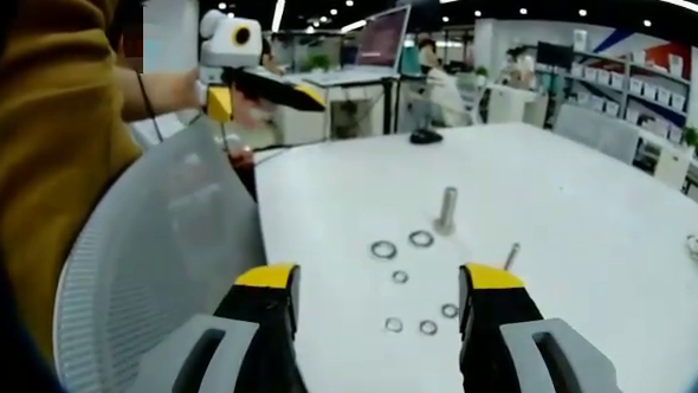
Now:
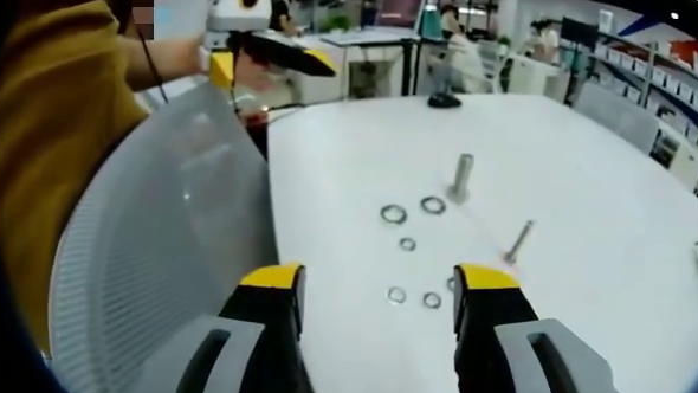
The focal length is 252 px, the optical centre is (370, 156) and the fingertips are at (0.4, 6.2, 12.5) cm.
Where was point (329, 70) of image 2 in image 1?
[319, 106]
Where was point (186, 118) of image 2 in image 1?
[179, 156]
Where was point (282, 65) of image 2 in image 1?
[273, 101]
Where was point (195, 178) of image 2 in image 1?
[188, 216]
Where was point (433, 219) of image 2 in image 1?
[422, 252]
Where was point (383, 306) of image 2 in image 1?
[381, 336]
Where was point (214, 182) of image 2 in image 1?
[205, 222]
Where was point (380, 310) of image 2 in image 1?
[378, 339]
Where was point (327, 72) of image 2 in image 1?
[317, 108]
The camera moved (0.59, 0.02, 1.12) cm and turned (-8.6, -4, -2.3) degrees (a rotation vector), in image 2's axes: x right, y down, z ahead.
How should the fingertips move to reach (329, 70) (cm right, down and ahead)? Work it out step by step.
In image 1: (319, 106)
Lens distortion: small
Corrected for the turn = (319, 106) rotated by (8.6, 4, 2.3) degrees = (338, 64)
Parallax in x = 338 - 329 = 9 px, too small to triangulate
Estimated depth: about 26.3 cm
Right of the camera: about -4.5 cm
Down from the camera: about -9.5 cm
From the fingertips = (right, down, depth) - fingertips = (-4.5, -9.5, 26.3) - (0.4, 6.2, 12.5) = (-4.9, -15.7, 13.8) cm
Would the fingertips close on that exact spot? no
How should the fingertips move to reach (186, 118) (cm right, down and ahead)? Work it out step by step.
In image 1: (179, 156)
Lens distortion: too large to triangulate
Estimated depth: about 22.9 cm
Right of the camera: about -21.0 cm
Down from the camera: about -4.3 cm
From the fingertips = (right, down, depth) - fingertips = (-21.0, -4.3, 22.9) - (0.4, 6.2, 12.5) = (-21.4, -10.5, 10.4) cm
Would the fingertips close on that exact spot? no
